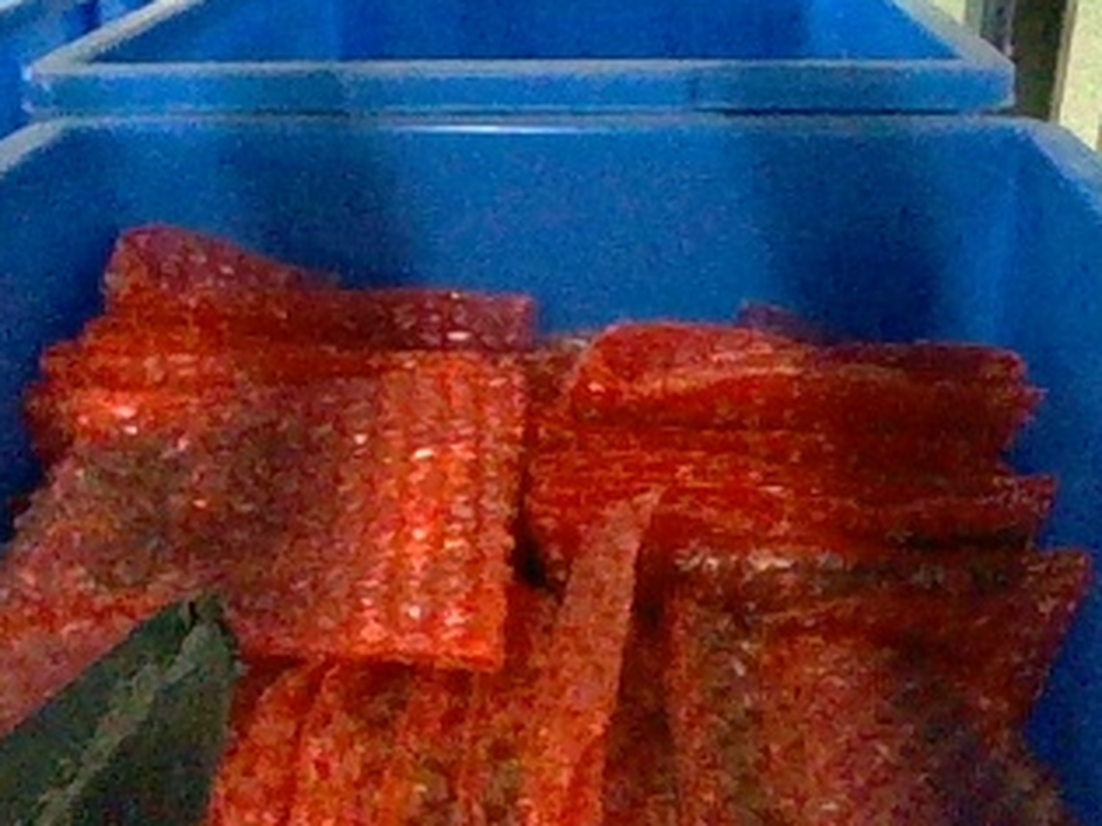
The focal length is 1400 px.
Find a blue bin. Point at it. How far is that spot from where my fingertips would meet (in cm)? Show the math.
Where the fingertips would meet: pixel (783, 635), depth ~ 10.1 cm
Blue bin: pixel (372, 26), depth ~ 91.5 cm
Ahead = object depth - fingertip depth = 91.5 - 10.1 = 81.4 cm
Right of the fingertips ~ -19.6 cm
Down from the fingertips ~ -21.4 cm
Straight-line distance = sqrt(ahead**2 + right**2 + down**2) = sqrt(81.4**2 + (-19.6)**2 + (-21.4)**2) = 86.4 cm
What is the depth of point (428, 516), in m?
0.358
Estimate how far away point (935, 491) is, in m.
0.389
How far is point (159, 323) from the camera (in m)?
0.438
